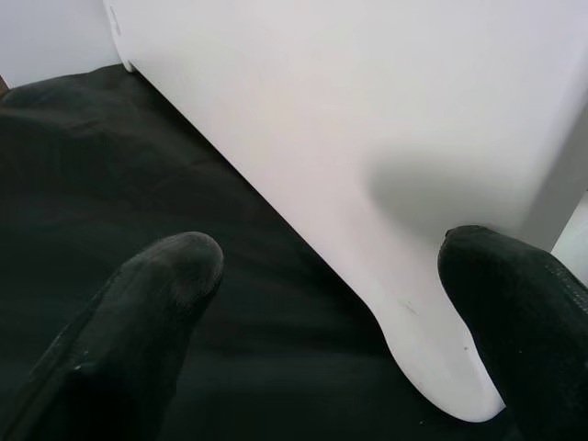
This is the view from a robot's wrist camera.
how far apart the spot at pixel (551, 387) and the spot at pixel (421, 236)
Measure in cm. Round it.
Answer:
7
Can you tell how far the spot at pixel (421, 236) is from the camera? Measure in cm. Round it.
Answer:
12
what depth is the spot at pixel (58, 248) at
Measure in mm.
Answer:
231
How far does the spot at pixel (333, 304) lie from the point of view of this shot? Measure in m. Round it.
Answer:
0.19
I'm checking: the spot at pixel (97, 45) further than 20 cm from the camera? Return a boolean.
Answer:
True
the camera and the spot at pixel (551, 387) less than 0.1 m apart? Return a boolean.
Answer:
True
